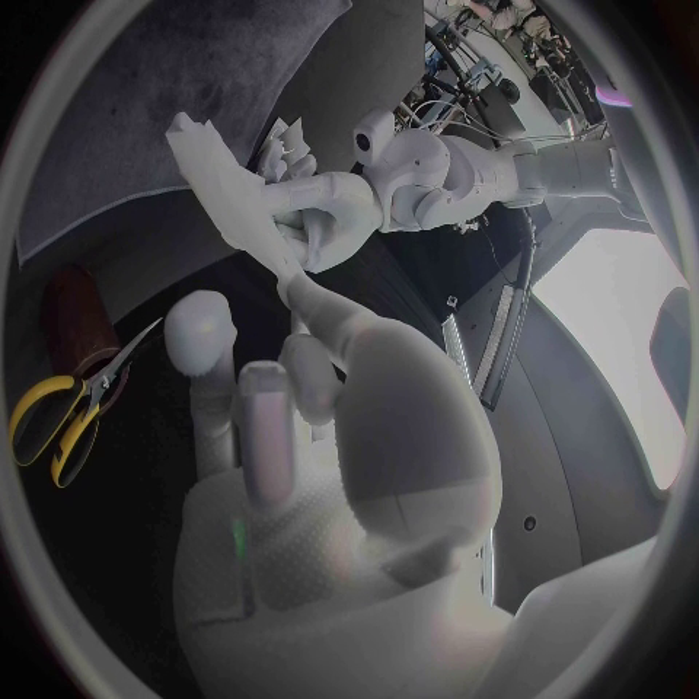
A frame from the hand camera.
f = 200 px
1. I'd like the distance from the camera to the spot at pixel [497, 386].
524 mm.
2. I'd like the distance from the camera to the spot at pixel [510, 305].
542 mm.
3. I'd like the distance from the camera to the spot at pixel [325, 133].
331 mm.
4. I'd like the distance from the camera to the spot at pixel [254, 150].
227 mm.
5. I'd like the distance from the camera to the spot at pixel [482, 277].
2286 mm.
6. I'd like the distance from the camera to the spot at pixel [306, 141].
311 mm.
7. I want to know how far the spot at pixel [479, 262] is from the camera.
2216 mm.
8. Straight-line distance, the spot at pixel [325, 133] to the spot at pixel [254, 150]?
197 mm.
